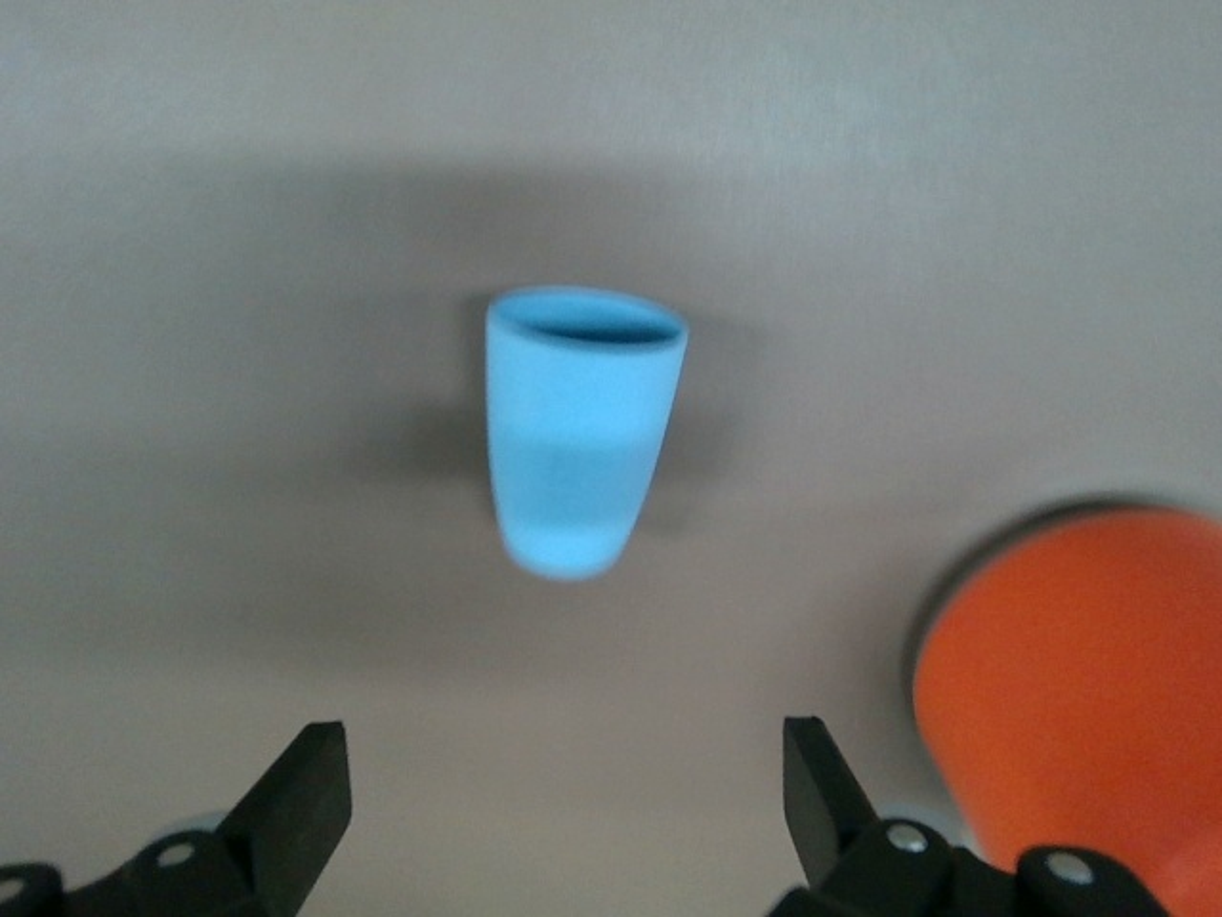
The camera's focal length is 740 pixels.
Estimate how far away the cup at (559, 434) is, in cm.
29.1
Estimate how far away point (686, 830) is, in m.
0.428
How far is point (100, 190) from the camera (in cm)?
30.9
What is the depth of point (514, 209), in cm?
30.7
